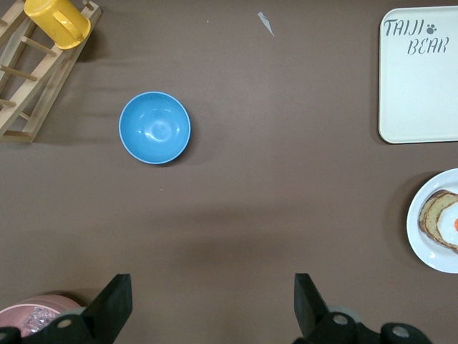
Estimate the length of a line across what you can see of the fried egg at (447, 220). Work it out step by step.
Real span ≈ 7.2 cm
Endpoints: (447, 207), (447, 241)
Span in pixels = 241 - 207 = 34 px
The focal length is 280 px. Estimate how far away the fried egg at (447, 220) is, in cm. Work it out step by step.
Depth = focal length · real span / span in pixels = 280 · 7.2 / 34 = 59.3 cm
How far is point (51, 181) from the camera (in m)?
0.58
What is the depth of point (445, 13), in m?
0.55
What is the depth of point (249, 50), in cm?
55.5
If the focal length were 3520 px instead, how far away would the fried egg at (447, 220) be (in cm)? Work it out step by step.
Depth = focal length · real span / span in pixels = 3520 · 7.2 / 34 = 745.4 cm
